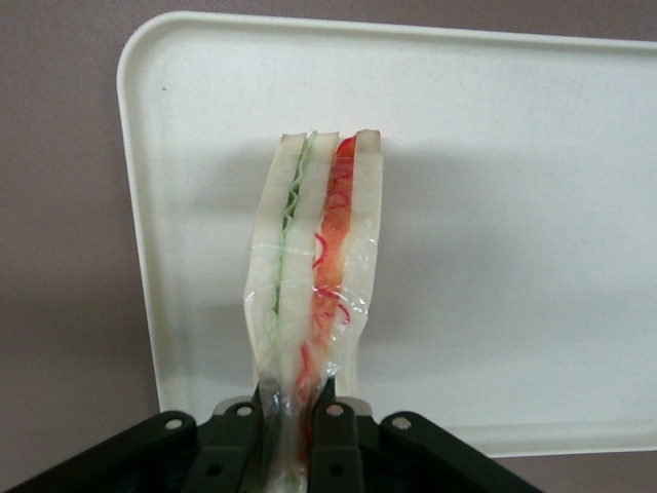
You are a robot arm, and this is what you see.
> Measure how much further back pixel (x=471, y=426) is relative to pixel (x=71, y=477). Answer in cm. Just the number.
19.4
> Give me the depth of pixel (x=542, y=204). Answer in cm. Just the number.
23.0
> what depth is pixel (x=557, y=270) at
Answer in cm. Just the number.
24.6
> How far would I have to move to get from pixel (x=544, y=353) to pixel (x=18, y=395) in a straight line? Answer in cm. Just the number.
34.0
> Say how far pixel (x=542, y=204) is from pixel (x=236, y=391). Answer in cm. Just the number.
21.9
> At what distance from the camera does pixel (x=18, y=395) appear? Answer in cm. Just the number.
24.7
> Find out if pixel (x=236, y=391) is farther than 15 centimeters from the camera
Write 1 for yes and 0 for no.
1
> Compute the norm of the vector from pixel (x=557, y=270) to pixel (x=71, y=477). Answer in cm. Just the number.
25.6
